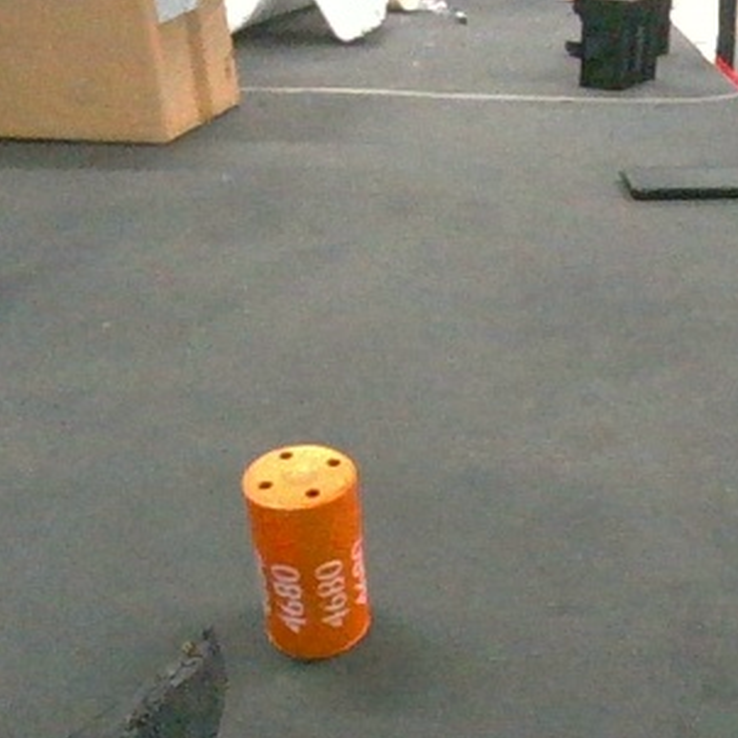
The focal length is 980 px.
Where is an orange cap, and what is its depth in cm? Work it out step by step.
Location: (309, 551)
Edge pixels: (297, 445), (316, 659)
Size in the image = √((316 − 297)² + (659 − 445)²) = 215 px
Physical size ≈ 9.1 cm
Distance = focal length × physical size ÷ size in the image = 980 × 9.1 ÷ 215 = 41.5 cm
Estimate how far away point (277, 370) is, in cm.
66.6
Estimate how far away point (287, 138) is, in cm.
123.7
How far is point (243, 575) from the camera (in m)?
0.464
